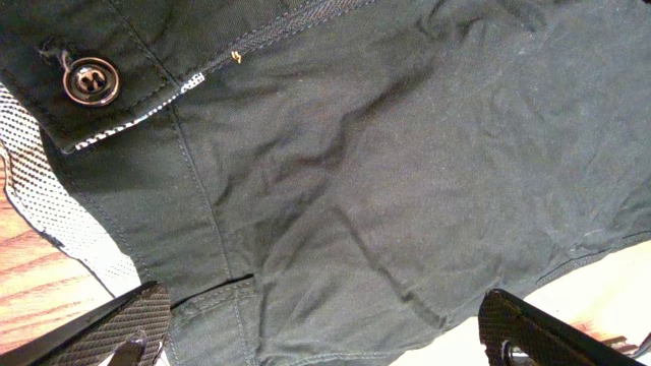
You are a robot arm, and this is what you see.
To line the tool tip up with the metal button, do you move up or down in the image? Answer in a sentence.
I'd say up.

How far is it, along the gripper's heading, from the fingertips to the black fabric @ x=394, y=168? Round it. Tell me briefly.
10 centimeters ahead.

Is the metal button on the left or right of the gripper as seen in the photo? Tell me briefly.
Should be left.

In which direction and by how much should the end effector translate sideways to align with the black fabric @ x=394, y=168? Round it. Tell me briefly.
Close to 4 centimeters right.

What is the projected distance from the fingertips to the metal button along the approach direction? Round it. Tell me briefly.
Roughly 5 centimeters ahead of the tips.

